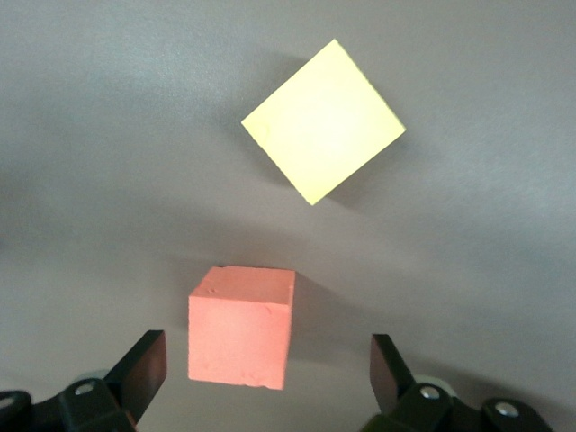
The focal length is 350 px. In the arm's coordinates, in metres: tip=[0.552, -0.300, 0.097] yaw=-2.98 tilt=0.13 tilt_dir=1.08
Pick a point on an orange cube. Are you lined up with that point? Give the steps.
Orange cube: at (241, 326)
Spot straight below the gripper: (279, 310)
Gap right in the picture ≈ -0.023 m
Gap up in the picture ≈ -0.011 m
Picture right, in the arm's axes = (cos(yaw), sin(yaw)) = (cos(-2.98), sin(-2.98)) = (-0.987, -0.161)
Picture up, in the arm's axes = (-sin(yaw), cos(yaw)) = (0.161, -0.987)
Move = gap right · picture right + gap up · picture up = -0.023 · (-0.987, -0.161) + (-0.011) · (0.161, -0.987) = (0.021, 0.015) m
New position = tip + move = (0.552, -0.300) + (0.021, 0.015) = (0.573, -0.285) m
Length of the move = √(0.021² + 0.015²) = 0.026 m
Lined up (within 0.02 m)? 0.026 ≥ 0.02, so no
